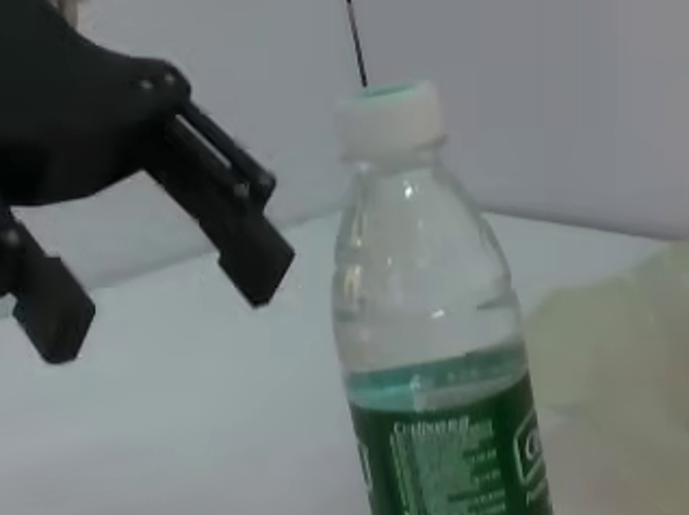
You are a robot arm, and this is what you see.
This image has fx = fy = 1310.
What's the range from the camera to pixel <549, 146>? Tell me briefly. 0.899 m from the camera.
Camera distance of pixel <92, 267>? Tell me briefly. Approximately 0.966 m.
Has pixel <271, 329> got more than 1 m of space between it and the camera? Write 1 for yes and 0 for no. 0
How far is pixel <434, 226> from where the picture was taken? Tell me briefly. 0.402 m, roughly.
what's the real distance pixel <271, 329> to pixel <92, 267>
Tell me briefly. Somewhere around 0.234 m.
